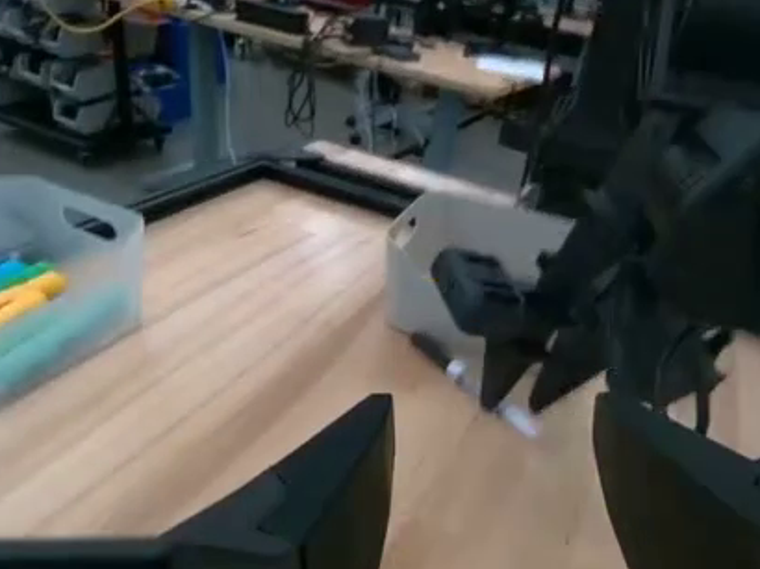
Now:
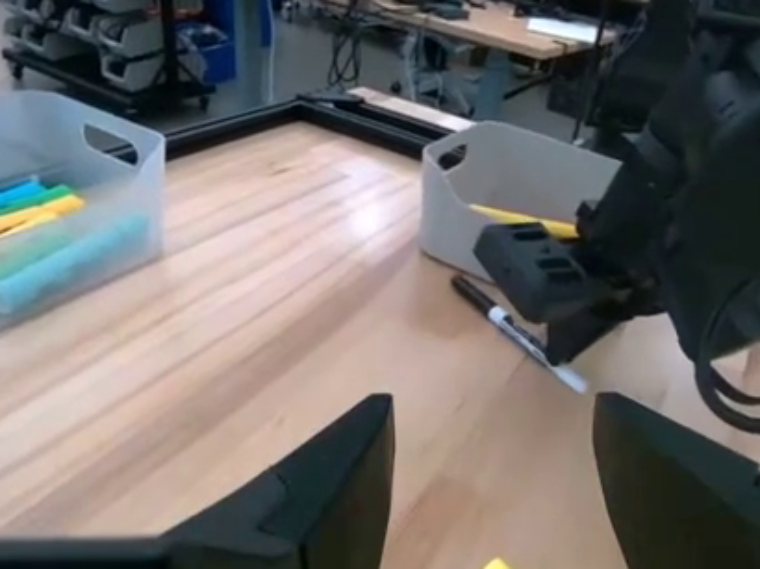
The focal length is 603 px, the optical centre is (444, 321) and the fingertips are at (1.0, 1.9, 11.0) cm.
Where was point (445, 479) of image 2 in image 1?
[415, 523]
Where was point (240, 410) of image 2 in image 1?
[225, 472]
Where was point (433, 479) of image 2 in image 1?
[404, 523]
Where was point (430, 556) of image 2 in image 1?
out of view
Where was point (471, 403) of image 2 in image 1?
[433, 454]
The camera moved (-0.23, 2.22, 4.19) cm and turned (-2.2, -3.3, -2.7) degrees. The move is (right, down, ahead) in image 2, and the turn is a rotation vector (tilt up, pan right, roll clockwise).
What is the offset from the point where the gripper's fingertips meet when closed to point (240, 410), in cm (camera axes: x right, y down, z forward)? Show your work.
Match in image 1: (225, 472)
Lens distortion: small
Without the rotation = (225, 472) rotated by (2.2, 3.3, 2.7) degrees = (259, 436)
Disparity in y = 436 - 410 = 26 px
Pixels from centre = 436 - 321 = 115 px
Depth = (focal length · move down - pixels from centre · move ahead) / disparity = (603 · 2.22 - 115 · 4.19) / 26 = (1338.66 - 481.85) / 26 = 856.81 / 26 = 33.0 cm
Right of the camera = (x - centre x) · depth / focal length = (240 - 444) · 33.0 / 603 = -11.2 cm
Down from the camera = (y - centre y) · depth / focal length = (410 - 321) · 33.0 / 603 = 4.9 cm
Offset = (right, down, depth) - fingertips = (-11.2, 4.9, 33.0) - (1.0, 1.9, 11.0) = (-12.2, 3.0, 22.0) cm
If I closed now, would that point be between the fingertips? no
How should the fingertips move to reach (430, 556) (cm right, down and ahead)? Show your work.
Match in image 1: out of view, so can't triangulate
Estimated depth ≈ 27.2 cm
Right of the camera = (x - centre x) · depth / focal length = (430 - 444) · 27.2 / 603 = -0.6 cm
Down from the camera = (y - centre y) · depth / focal length = (556 - 321) · 27.2 / 603 = 10.6 cm
Offset = (right, down, depth) - fingertips = (-0.6, 10.6, 27.2) - (1.0, 1.9, 11.0) = (-1.6, 8.7, 16.2) cm
If I closed now, would that point be between the fingertips? no
